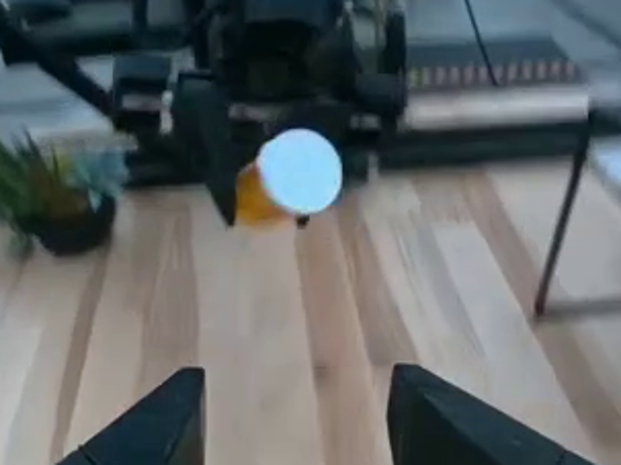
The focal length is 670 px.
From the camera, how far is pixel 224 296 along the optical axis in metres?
0.57

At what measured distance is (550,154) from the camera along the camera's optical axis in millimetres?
765

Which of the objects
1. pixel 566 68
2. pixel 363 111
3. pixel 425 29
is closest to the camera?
pixel 363 111

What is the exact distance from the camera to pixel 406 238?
642 millimetres

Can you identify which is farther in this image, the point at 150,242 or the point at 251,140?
the point at 150,242

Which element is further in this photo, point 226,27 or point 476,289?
point 476,289

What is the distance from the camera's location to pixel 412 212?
679mm

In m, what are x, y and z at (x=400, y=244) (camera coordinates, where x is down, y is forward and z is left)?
(0.013, 0.633, -0.081)

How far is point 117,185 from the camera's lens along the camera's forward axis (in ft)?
1.94

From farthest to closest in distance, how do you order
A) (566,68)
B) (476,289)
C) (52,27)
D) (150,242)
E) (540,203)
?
(566,68)
(52,27)
(540,203)
(150,242)
(476,289)

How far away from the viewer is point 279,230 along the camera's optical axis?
0.66 metres

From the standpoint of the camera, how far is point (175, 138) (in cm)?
42.5

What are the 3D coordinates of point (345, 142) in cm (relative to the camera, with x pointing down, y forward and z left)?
(-6.1, 46.9, -2.2)

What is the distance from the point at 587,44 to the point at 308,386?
128.62 inches

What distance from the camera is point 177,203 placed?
696mm

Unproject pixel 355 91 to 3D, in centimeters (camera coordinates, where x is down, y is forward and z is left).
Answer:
(-9.0, 44.2, -2.7)

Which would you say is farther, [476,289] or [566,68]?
[566,68]

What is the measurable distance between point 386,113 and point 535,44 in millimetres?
3164

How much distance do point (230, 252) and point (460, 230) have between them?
22.0cm

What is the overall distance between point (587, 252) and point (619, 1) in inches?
148.34

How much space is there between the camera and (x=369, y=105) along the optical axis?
44.2cm

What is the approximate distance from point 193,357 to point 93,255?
17.8 centimetres

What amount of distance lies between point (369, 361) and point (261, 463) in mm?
123
